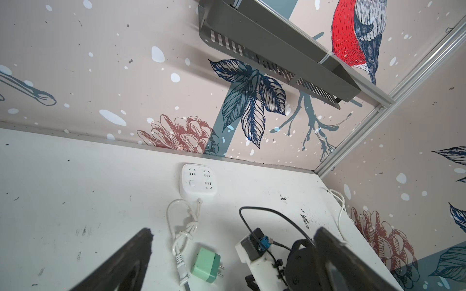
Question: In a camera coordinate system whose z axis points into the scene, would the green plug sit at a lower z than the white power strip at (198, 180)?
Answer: yes

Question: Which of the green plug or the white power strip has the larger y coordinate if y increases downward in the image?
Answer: the green plug

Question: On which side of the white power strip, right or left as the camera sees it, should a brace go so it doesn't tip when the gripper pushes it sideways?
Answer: left

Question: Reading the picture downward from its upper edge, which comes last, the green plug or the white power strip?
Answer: the green plug

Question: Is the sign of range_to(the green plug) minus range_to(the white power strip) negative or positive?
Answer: negative

